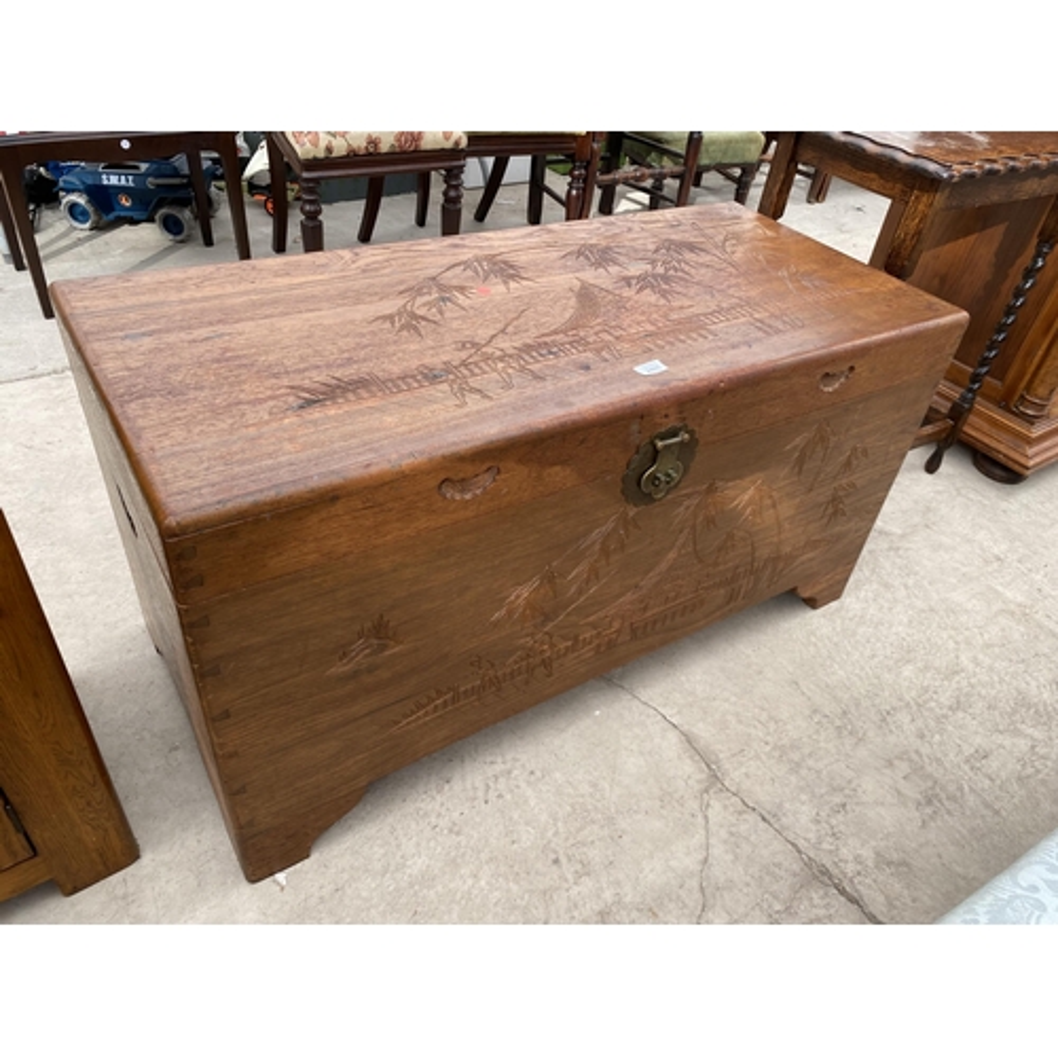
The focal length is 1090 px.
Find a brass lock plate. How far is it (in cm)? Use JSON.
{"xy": [659, 466], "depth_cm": 119.4}
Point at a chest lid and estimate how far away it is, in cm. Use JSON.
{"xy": [447, 345], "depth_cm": 118.5}
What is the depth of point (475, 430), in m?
1.058
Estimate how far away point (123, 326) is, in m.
1.149
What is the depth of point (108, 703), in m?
1.432
